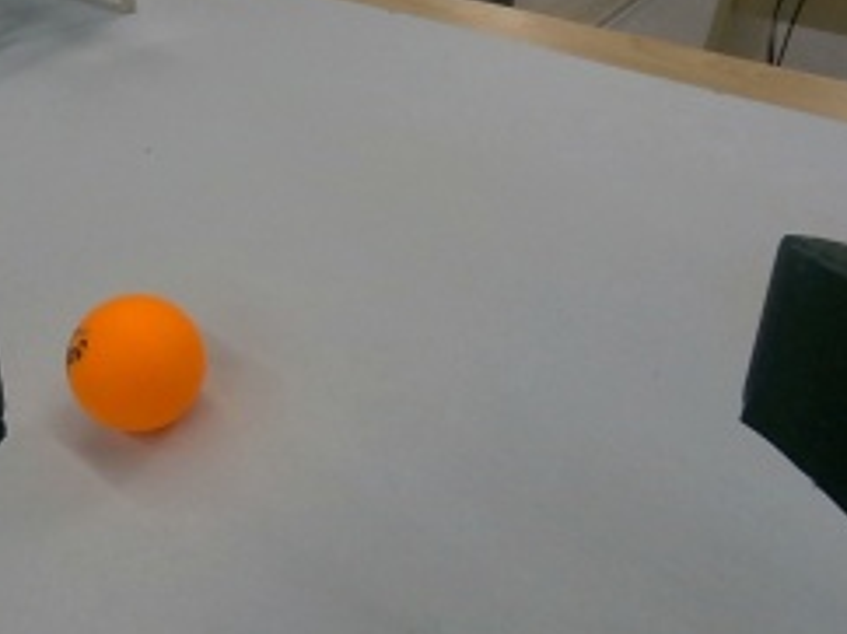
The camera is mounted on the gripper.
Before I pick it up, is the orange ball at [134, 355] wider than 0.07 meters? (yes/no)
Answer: no
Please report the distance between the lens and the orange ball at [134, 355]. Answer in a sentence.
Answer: The distance from the camera to the orange ball at [134, 355] is 8.3 inches.
